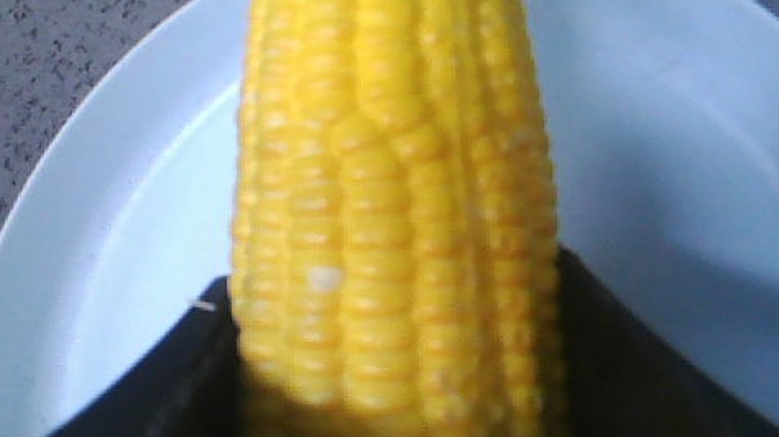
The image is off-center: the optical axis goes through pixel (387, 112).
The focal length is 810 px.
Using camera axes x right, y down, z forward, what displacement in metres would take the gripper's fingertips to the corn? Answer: [-0.002, -0.019, -0.024]
